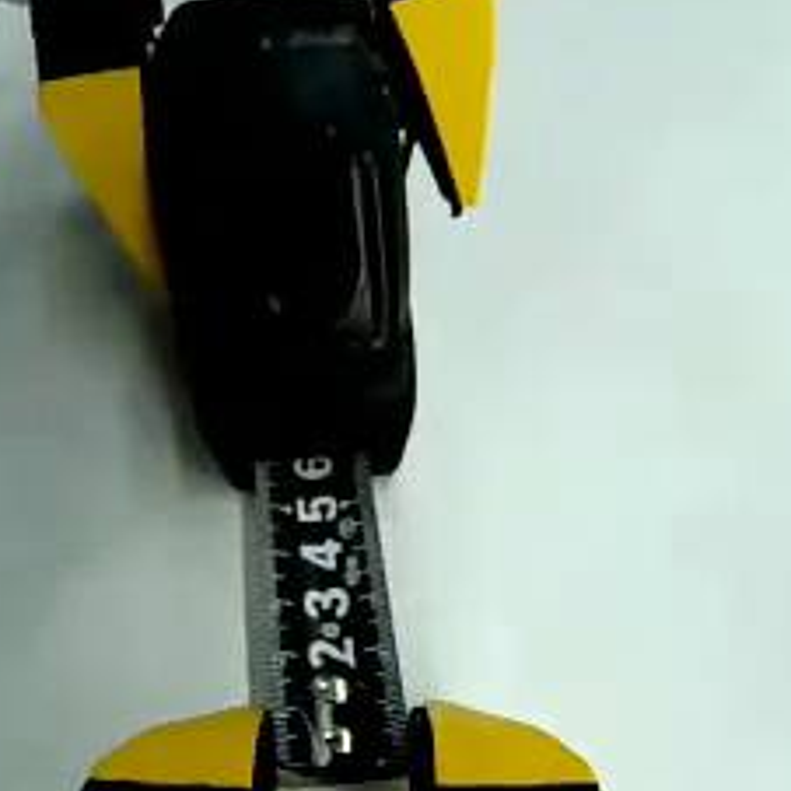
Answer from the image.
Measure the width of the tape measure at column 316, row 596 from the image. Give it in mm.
25 mm

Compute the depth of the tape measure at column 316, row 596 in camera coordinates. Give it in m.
0.130 m

